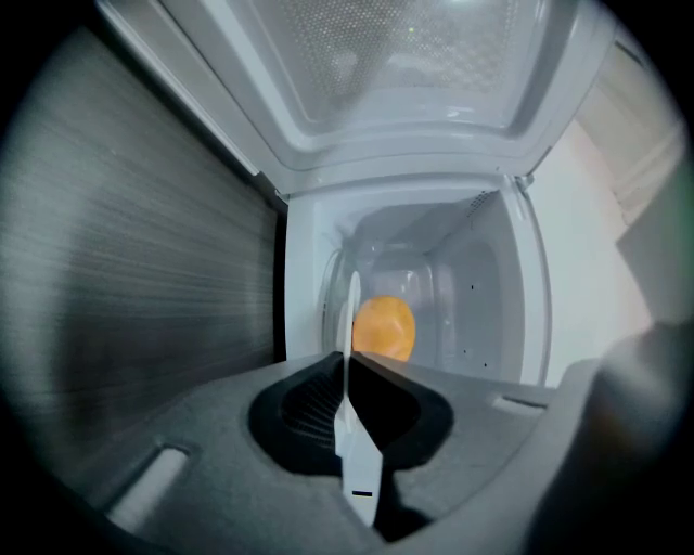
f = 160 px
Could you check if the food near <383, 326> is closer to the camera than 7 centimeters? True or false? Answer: false
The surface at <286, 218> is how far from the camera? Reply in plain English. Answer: Measured from the camera, the surface at <286, 218> is 16.8 centimeters away.
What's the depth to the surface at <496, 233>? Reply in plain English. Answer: The surface at <496, 233> appears at a camera distance of 12.9 centimeters.
